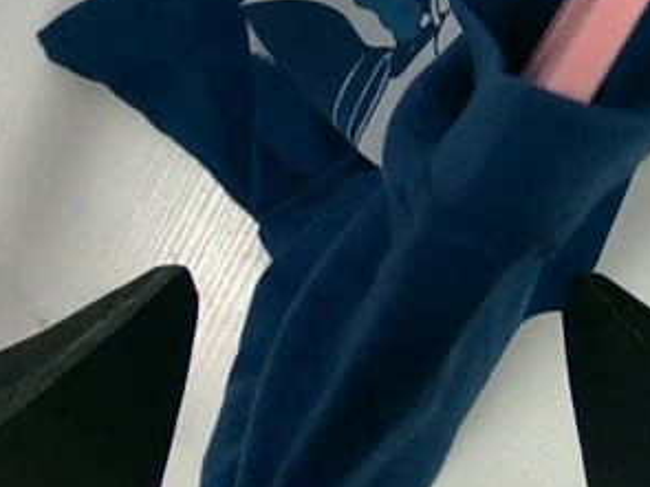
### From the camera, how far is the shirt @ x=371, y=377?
approximately 15 centimetres

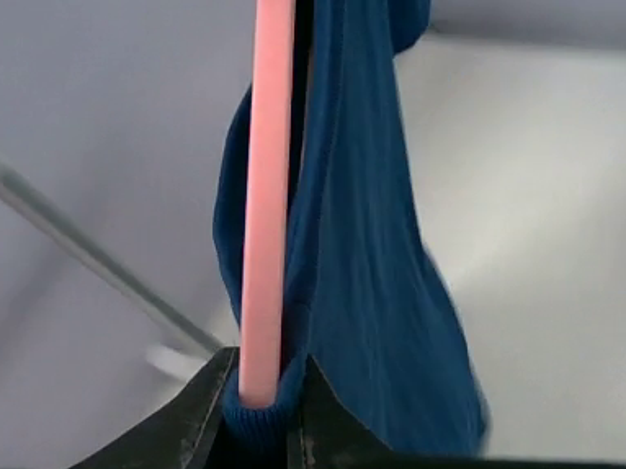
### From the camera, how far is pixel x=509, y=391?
approximately 68 centimetres

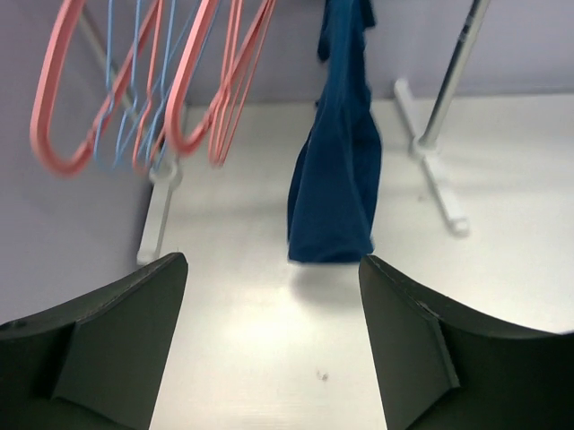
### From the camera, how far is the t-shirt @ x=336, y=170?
approximately 35 centimetres

